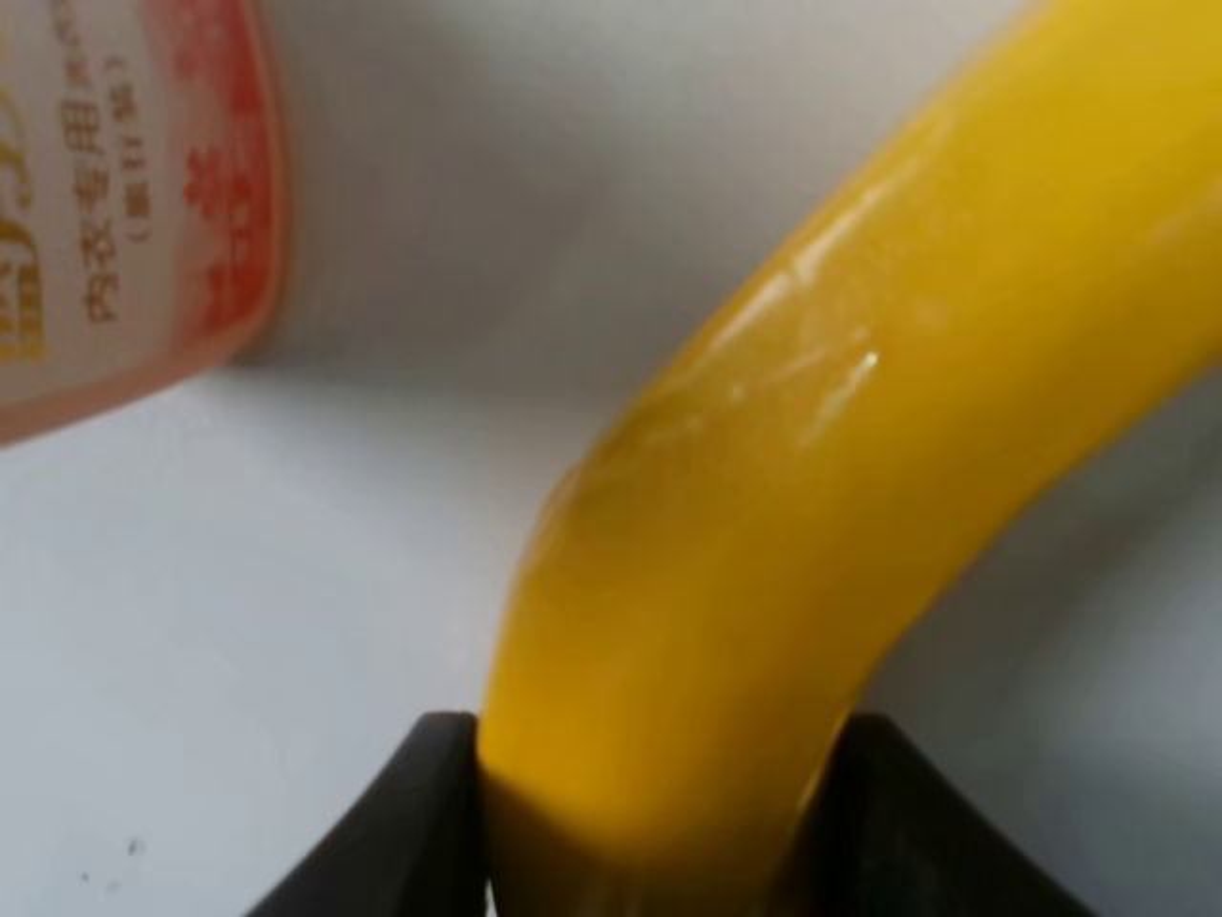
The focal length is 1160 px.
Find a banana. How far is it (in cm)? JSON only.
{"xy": [802, 497], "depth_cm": 9.3}
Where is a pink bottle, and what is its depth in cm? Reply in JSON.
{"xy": [134, 191], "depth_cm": 10.0}
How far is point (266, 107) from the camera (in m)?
0.116
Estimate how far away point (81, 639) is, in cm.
15.3
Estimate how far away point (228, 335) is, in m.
0.118
